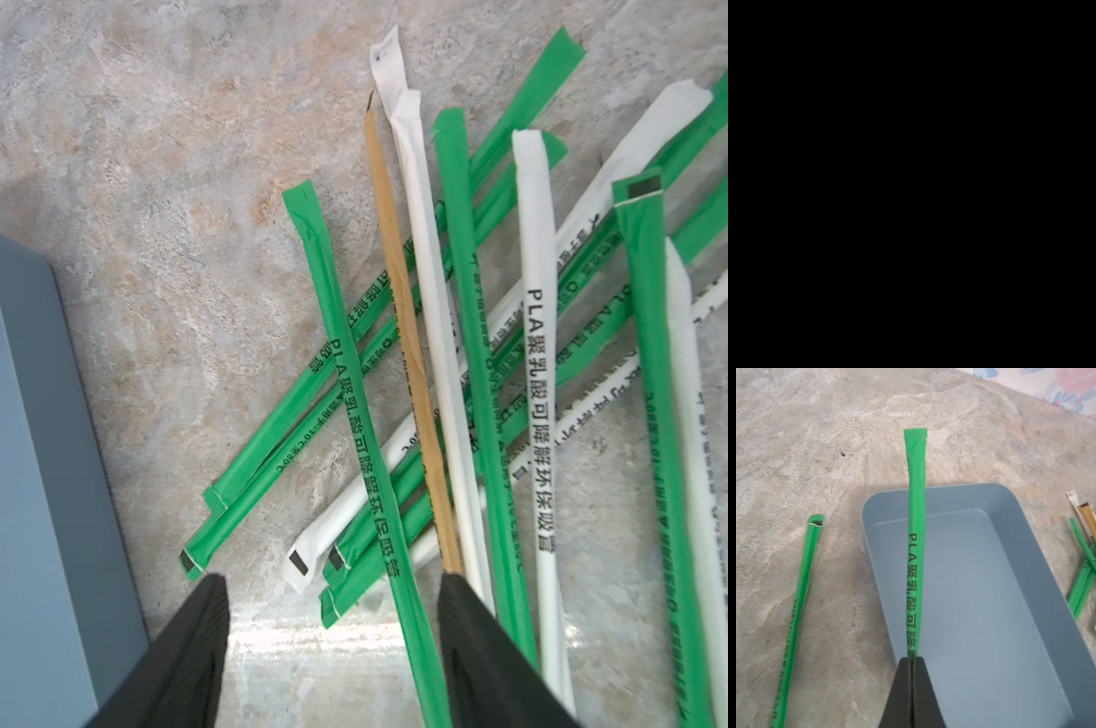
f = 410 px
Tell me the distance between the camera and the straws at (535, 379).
15.3 centimeters
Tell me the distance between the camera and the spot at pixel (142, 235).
20.7 centimeters
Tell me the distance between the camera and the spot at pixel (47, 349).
19.2 centimeters
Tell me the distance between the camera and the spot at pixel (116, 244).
20.9 centimeters
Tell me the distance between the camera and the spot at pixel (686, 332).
14.9 centimeters
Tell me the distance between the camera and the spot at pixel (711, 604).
14.9 centimeters
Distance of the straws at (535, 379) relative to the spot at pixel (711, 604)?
9.4 centimeters
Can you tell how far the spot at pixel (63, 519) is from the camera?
16.9 centimeters
